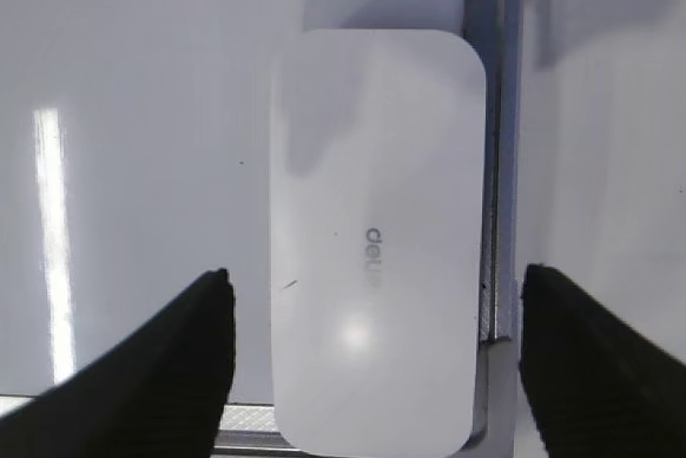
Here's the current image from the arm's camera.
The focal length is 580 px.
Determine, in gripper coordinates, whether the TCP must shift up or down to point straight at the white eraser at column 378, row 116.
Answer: In the end effector's frame, the vertical direction toward the white eraser at column 378, row 116 is up.
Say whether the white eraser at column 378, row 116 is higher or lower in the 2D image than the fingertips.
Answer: In the 2D image, the white eraser at column 378, row 116 appears higher than the fingertips.
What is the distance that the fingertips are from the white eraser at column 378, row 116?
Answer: The fingertips are 6.7cm from the white eraser at column 378, row 116.
